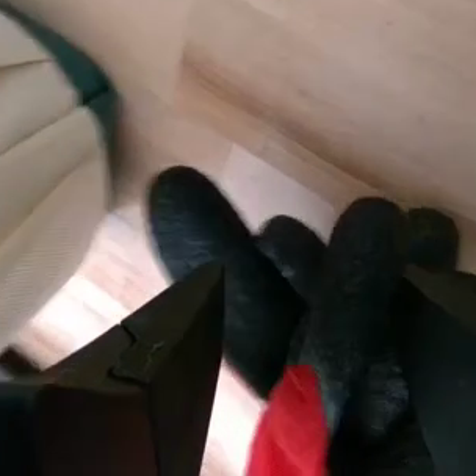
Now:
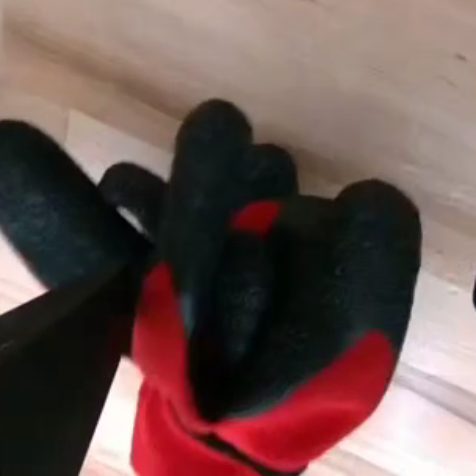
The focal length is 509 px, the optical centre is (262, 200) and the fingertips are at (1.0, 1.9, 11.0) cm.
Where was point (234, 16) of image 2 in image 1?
[414, 77]
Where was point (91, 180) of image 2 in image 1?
[249, 230]
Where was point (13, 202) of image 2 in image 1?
[176, 245]
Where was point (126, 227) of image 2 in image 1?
[277, 281]
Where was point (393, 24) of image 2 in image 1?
out of view
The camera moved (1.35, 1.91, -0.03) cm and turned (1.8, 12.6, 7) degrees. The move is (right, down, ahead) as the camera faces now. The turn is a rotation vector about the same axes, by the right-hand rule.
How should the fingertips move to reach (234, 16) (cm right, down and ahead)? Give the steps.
Same point in image 1: (414, 77)
Lens distortion: small
With the camera's turn undone = (414, 77) rotated by (-1.8, -12.6, -7) degrees = (283, 88)
Shift in y = 88 − 16 = 72 px
Pixels from centre = 88 − 200 = -112 px
Depth = (focal length × move down − pixels from centre × move ahead) ÷ shift = (509 × 1.91 − (-112) × (-0.03)) ÷ 72 = (972.19 − 3.36) ÷ 72 = 968.83 ÷ 72 = 13.5 cm
Right of the camera = (x − centre x) × depth ÷ focal length = (234 − 262) × 13.5 ÷ 509 = -0.7 cm
Down from the camera = (y − centre y) × depth ÷ focal length = (16 − 200) × 13.5 ÷ 509 = -4.9 cm
Offset = (right, down, depth) − fingertips = (-0.7, -4.9, 13.5) − (1.0, 1.9, 11.0) = (-1.7, -6.8, 2.5) cm
Would the fingertips close on that exact spot? no
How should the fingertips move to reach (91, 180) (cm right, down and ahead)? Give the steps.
Same point in image 1: (249, 230)
Lens distortion: small
With the camera's turn undone = (249, 230) rotated by (-1.8, -12.6, -7) degrees = (140, 256)
Shift in y = 256 − 180 = 76 px
Pixels from centre = 256 − 200 = 56 px
Depth = (focal length × move down − pixels from centre × move ahead) ÷ shift = (509 × 1.91 − 56 × (-0.03)) ÷ 76 = (972.19 − (-1.68)) ÷ 76 = 973.87 ÷ 76 = 12.8 cm
Right of the camera = (x − centre x) × depth ÷ focal length = (91 − 262) × 12.8 ÷ 509 = -4.3 cm
Down from the camera = (y − centre y) × depth ÷ focal length = (180 − 200) × 12.8 ÷ 509 = -0.5 cm
Offset = (right, down, depth) − fingertips = (-4.3, -0.5, 12.8) − (1.0, 1.9, 11.0) = (-5.3, -2.4, 1.8) cm
Would the fingertips close on that exact spot? no
